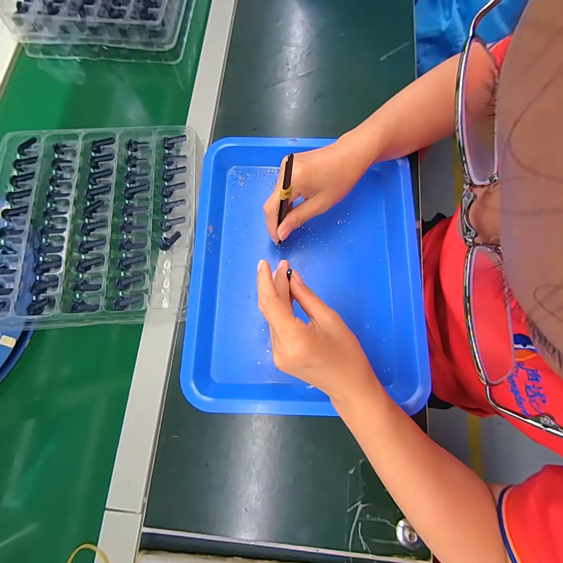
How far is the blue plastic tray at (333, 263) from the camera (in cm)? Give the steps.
Edge pixels: (305, 138), (305, 416)
True size ≈ 33.9 cm
Size in the image = 416 - 138 = 278 px
Focal length ≈ 250 px
Depth = focal length * true size / size in the image = 250 * 33.9 / 278 = 30.5 cm
